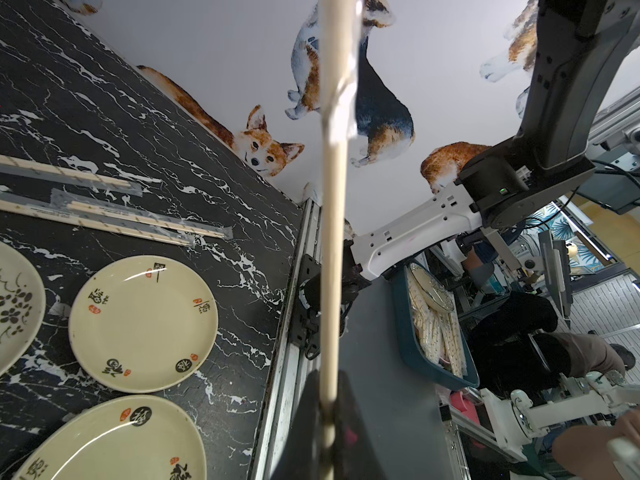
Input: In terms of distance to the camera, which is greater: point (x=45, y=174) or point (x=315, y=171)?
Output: Point (x=315, y=171)
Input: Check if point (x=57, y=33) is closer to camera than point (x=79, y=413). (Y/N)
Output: N
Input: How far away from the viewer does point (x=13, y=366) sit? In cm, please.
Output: About 24.2 cm
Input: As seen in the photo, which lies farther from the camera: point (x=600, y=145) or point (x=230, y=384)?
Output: Point (x=600, y=145)
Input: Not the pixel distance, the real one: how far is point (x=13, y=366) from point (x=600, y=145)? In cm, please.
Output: About 96.3 cm
